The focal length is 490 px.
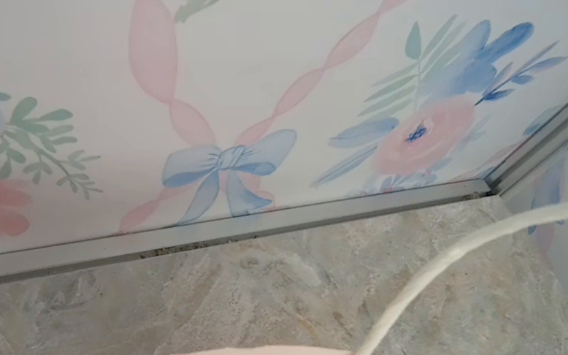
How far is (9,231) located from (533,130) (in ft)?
2.303

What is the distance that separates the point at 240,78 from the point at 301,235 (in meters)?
0.213

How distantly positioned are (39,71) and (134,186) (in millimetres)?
153

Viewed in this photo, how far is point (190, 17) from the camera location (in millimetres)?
353

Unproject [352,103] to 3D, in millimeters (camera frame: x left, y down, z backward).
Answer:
(-61, -62, -527)

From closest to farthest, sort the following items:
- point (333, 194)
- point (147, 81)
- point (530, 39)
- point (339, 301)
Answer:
point (147, 81)
point (339, 301)
point (530, 39)
point (333, 194)

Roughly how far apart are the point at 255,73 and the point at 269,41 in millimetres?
28

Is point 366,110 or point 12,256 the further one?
point 366,110

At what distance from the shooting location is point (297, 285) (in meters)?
0.528

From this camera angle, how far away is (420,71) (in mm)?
543

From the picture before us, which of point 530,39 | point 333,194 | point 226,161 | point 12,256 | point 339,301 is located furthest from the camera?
point 333,194

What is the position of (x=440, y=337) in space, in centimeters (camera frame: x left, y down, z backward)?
(-17.1, 17.2, -57.7)

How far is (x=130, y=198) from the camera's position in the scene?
0.456 m

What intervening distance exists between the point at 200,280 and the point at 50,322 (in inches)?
5.98

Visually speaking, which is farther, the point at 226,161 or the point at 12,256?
the point at 226,161

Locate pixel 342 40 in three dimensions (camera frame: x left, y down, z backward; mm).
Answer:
(-41, -100, -451)

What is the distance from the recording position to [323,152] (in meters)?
0.568

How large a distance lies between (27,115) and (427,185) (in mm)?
581

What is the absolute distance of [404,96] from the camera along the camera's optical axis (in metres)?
0.564

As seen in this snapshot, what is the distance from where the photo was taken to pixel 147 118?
15.61 inches

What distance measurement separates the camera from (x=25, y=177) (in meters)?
0.370

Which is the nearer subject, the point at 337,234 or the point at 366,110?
the point at 366,110

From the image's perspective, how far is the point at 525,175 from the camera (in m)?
0.823
